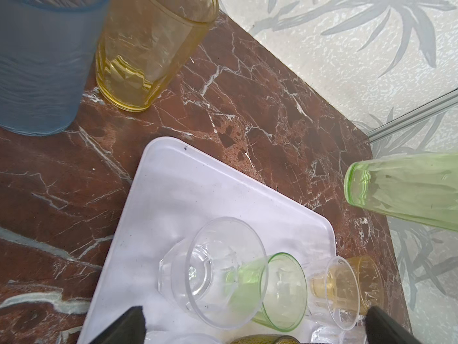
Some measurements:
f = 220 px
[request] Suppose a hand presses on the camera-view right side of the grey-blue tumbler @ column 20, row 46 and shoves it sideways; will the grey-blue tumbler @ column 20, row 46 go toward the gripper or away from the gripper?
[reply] Away from the gripper
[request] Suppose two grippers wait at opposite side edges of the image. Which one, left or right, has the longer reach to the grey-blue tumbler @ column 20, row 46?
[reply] Right
